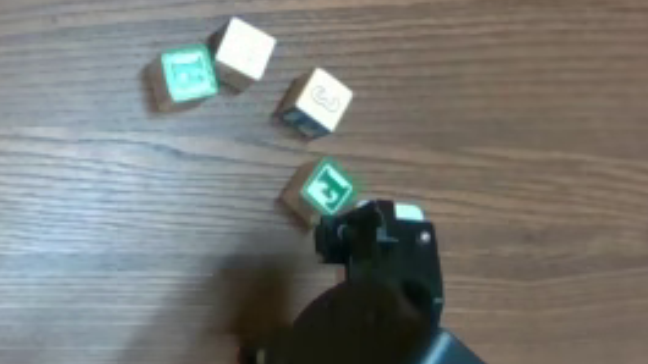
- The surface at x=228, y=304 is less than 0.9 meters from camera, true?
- Yes.
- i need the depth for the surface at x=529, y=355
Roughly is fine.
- Approx. 0.57 meters.
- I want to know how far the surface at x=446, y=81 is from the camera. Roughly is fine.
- Approx. 0.57 meters.
